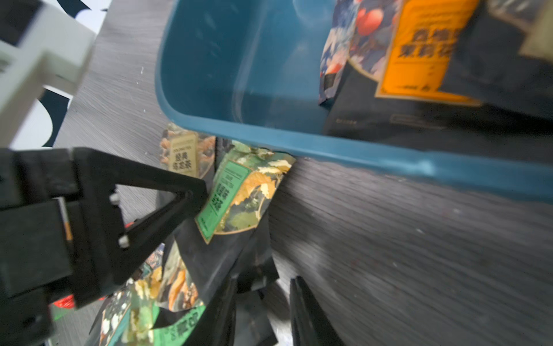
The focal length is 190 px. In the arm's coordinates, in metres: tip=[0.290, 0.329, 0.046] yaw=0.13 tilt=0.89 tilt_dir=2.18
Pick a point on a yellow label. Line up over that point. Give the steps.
Yellow label: pixel (183, 155)
Going straight down, the gripper lands at: (269, 284)
Offset right in the picture ≈ -0.089 m
Offset up in the picture ≈ 0.083 m
Picture right, in the arm's axes = (cos(yaw), sin(yaw)) = (cos(0.13), sin(0.13)) = (0.992, 0.130)
Picture up, in the arm's axes = (-sin(yaw), cos(yaw)) = (-0.130, 0.992)
Move = offset right * picture right + offset up * picture up = -0.089 * (0.992, 0.130) + 0.083 * (-0.130, 0.992) = (-0.099, 0.071) m
Target = tip + move = (0.290, 0.329) + (-0.099, 0.071) = (0.191, 0.400) m
Length of the move = sqrt((-0.099)^2 + 0.071^2) = 0.122 m
Lined up before the move (within 0.02 m)? 0.122 >= 0.02, so no
